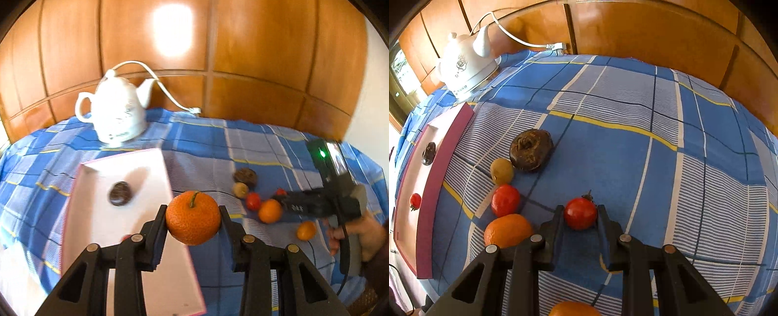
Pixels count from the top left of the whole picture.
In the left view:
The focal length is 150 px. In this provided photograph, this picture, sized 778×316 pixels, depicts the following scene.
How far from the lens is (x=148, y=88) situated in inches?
14.15

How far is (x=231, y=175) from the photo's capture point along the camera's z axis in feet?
1.02

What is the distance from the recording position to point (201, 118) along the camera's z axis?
51.8 cm

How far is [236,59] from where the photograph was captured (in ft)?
1.32

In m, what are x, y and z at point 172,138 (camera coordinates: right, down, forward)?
(-0.055, -0.051, 0.389)

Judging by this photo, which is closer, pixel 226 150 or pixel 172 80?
pixel 226 150

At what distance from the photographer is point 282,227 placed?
0.701 ft

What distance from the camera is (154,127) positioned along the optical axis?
0.45 m

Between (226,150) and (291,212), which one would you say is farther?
(226,150)

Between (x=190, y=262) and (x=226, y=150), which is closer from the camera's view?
(x=190, y=262)

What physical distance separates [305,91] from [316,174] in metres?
0.33

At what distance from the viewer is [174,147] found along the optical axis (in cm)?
36.0

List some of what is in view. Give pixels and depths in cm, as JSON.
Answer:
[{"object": "pink-edged white tray", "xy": [99, 220], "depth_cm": 20.4}]

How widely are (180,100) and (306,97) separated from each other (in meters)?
0.49

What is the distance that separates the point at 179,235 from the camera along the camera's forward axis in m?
0.09

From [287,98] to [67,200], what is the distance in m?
0.73

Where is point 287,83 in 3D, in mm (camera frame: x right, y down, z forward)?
(333, -276, 428)

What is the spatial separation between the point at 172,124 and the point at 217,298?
0.44 metres
